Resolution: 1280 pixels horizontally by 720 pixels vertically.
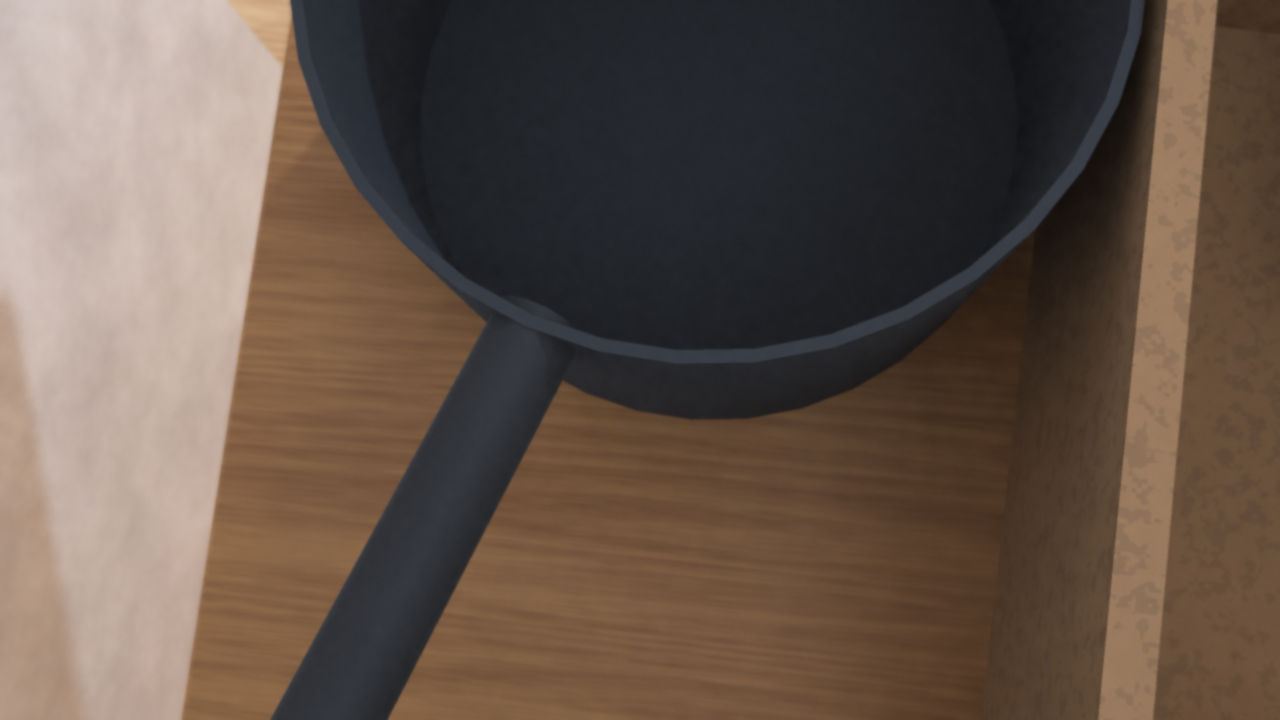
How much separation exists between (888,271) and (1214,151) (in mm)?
107

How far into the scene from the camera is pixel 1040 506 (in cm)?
34.7

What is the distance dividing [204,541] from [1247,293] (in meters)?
0.68

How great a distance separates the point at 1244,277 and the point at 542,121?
22.0cm

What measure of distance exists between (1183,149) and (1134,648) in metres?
0.11

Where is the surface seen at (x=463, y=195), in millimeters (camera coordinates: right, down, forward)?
(-56, -52, 418)

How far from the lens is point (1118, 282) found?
0.988ft

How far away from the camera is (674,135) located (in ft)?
1.37

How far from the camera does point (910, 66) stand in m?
0.42

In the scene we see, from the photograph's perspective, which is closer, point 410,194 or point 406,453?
point 410,194

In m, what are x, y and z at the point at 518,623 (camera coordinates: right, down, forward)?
(-0.036, 0.079, 0.398)

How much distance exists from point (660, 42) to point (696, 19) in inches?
0.54

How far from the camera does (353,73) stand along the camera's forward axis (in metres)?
0.35

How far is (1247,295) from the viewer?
398 millimetres

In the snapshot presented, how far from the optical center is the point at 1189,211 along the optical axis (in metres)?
0.28

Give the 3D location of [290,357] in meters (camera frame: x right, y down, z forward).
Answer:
(-0.110, -0.001, 0.417)

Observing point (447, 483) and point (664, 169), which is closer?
point (447, 483)

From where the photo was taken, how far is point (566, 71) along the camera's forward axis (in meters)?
0.42

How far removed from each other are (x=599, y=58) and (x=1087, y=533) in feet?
0.71

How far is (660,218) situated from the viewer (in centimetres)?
41.3
